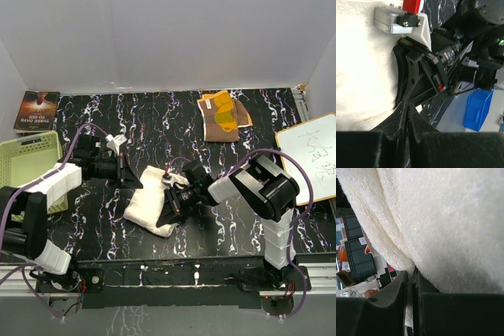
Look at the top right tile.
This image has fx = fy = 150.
* **L/R offset from the jaws to the towel at [354, 62]:** Left 64 mm.
* **remaining stroke from the fingertips to the towel at [354, 62]:** 55 mm.
